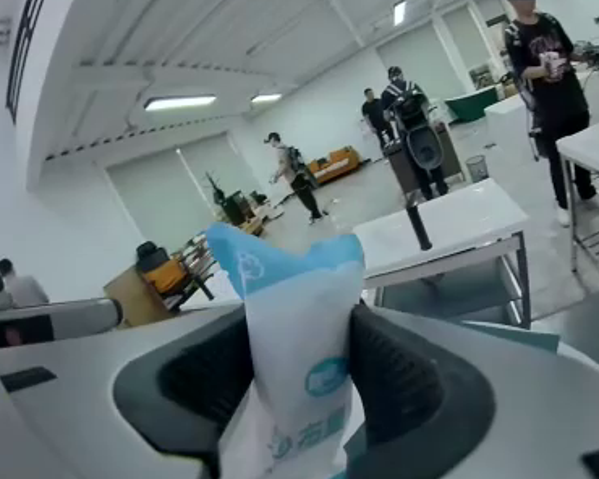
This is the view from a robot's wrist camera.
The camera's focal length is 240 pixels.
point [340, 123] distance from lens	17.1 feet.
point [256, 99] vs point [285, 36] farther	Point [256, 99].
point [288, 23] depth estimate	8.6 feet.
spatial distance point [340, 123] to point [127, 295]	17.7 feet.
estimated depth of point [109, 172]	11.2 feet.
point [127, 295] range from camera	11.0 feet.
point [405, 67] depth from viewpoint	14.5 feet.
